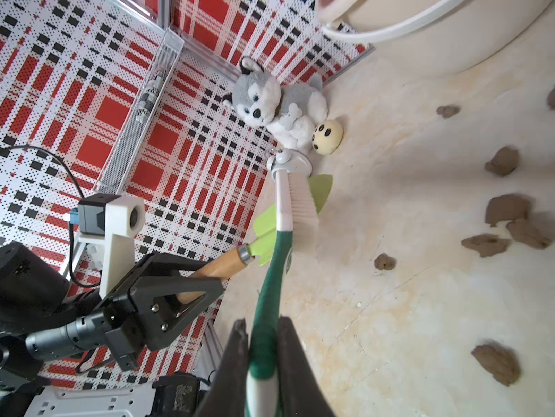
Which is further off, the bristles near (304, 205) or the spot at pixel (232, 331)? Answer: Comparing how far the bristles near (304, 205) and the spot at pixel (232, 331) are from the camera, the farther is the bristles near (304, 205).
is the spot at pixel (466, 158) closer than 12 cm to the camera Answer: no
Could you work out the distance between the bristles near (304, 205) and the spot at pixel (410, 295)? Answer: The 3D distance between the bristles near (304, 205) and the spot at pixel (410, 295) comes to 18.0 cm.
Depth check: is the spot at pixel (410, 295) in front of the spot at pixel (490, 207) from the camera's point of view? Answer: no
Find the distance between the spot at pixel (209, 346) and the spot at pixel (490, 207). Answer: The segment joining the spot at pixel (209, 346) and the spot at pixel (490, 207) has a length of 69.6 cm.
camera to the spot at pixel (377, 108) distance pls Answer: In camera coordinates, the spot at pixel (377, 108) has a depth of 42.6 cm.
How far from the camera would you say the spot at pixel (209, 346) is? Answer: From where the picture was taken, the spot at pixel (209, 346) is about 66.6 cm away.
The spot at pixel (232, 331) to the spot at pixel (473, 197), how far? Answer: The actual distance between the spot at pixel (232, 331) and the spot at pixel (473, 197) is close to 27.5 cm.
